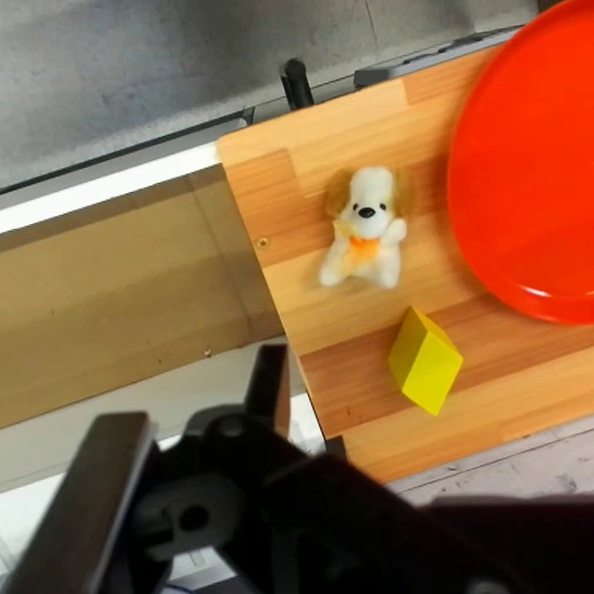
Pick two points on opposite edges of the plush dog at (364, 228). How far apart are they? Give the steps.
Actual size ≈ 5.8 cm
Opposite edges: (361, 276), (370, 167)
Size in pixels = √((370 - 361)² + (276 - 167)²) = 109 px
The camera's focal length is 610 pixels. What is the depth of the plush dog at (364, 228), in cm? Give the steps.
Depth = focal length · actual size / size in pixels = 610 · 5.8 / 109 = 32.5 cm
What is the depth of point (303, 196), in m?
0.34
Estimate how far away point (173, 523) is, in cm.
11.2
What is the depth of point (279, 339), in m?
0.46
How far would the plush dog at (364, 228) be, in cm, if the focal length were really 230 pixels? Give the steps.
Depth = focal length · actual size / size in pixels = 230 · 5.8 / 109 = 12.2 cm
